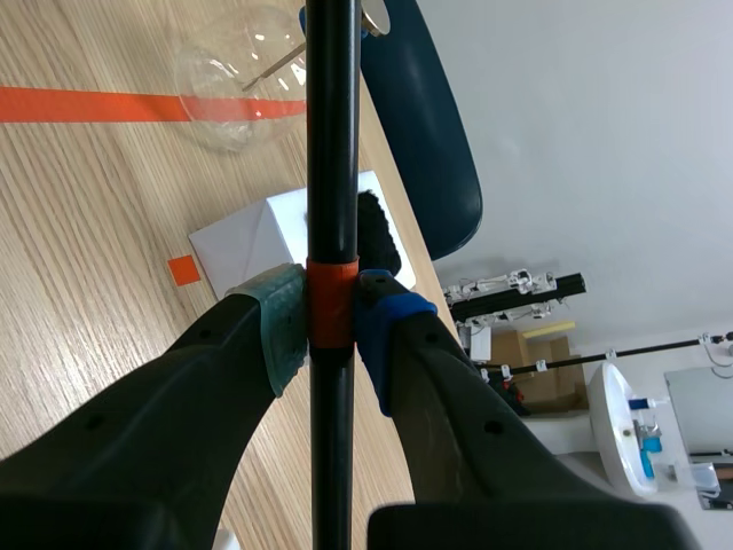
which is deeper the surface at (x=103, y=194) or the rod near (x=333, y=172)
the surface at (x=103, y=194)
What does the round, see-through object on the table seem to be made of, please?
It seems to be made of clear glass or plastic.
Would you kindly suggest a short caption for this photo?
Gripper holding a black rod
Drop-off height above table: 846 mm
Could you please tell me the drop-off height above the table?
846 mm
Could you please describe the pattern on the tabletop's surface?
The tabletop has a light wood-grain pattern of fine streaks.
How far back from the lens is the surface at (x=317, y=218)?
11.2 centimetres
